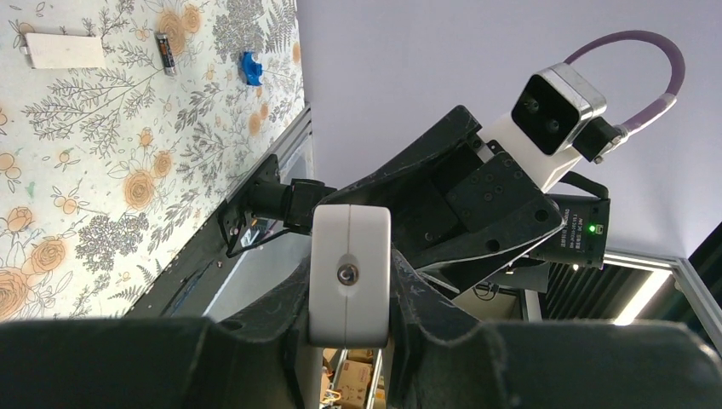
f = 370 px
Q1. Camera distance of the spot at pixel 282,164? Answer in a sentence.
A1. The distance from the camera to the spot at pixel 282,164 is 74.0 centimeters.

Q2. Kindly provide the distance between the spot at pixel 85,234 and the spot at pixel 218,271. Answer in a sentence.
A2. The spot at pixel 85,234 and the spot at pixel 218,271 sit about 24.6 centimeters from each other.

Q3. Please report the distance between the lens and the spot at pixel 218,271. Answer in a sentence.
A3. Along the camera's viewing axis, the spot at pixel 218,271 is 56.1 centimeters out.

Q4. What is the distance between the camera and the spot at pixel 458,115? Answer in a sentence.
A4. The distance from the camera to the spot at pixel 458,115 is 24.3 centimeters.

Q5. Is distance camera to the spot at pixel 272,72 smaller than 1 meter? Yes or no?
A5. yes

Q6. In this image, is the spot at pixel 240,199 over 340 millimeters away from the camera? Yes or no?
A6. yes

